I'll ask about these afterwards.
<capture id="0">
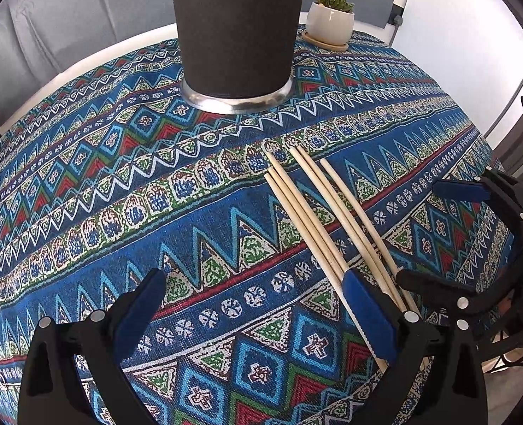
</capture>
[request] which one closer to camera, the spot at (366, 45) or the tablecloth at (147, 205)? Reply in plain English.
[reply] For the spot at (366, 45) versus the tablecloth at (147, 205), closer to the camera is the tablecloth at (147, 205).
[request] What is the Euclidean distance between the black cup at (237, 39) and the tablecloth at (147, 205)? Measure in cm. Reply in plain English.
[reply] The vector from the black cup at (237, 39) to the tablecloth at (147, 205) has a length of 13.3 cm.
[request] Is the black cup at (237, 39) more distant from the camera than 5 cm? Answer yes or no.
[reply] Yes
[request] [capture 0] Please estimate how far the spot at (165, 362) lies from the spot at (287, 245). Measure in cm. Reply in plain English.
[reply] The estimated distance from the spot at (287, 245) to the spot at (165, 362) is 10.1 cm.
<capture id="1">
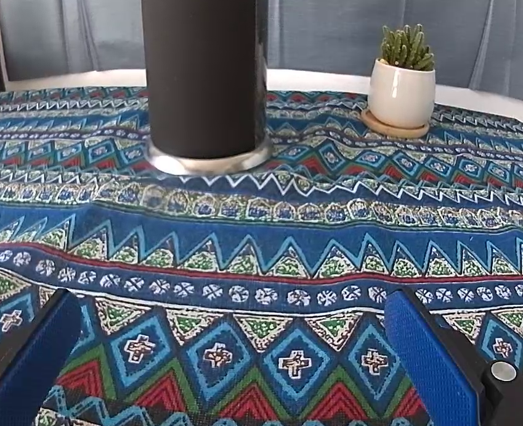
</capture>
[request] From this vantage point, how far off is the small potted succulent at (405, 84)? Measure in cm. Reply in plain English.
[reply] The distance from the camera to the small potted succulent at (405, 84) is 36.6 cm.
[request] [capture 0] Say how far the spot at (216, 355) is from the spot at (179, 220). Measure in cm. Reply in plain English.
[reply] Measured point to point, the spot at (216, 355) and the spot at (179, 220) are 8.3 cm apart.
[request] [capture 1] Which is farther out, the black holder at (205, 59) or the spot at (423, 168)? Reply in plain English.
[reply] Between the black holder at (205, 59) and the spot at (423, 168), the one lying at greater depth is the spot at (423, 168).
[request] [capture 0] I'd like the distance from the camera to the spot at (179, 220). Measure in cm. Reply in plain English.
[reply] The camera is separated from the spot at (179, 220) by 12.9 cm.
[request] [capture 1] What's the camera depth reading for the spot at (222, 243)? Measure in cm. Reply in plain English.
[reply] The camera depth at the spot at (222, 243) is 23.3 cm.
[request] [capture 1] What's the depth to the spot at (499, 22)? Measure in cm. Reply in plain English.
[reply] The spot at (499, 22) lies at roughly 49.3 cm from the camera.
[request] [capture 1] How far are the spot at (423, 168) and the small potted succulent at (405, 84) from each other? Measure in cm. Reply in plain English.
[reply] Straight-line distance, the spot at (423, 168) to the small potted succulent at (405, 84): 9.8 cm.
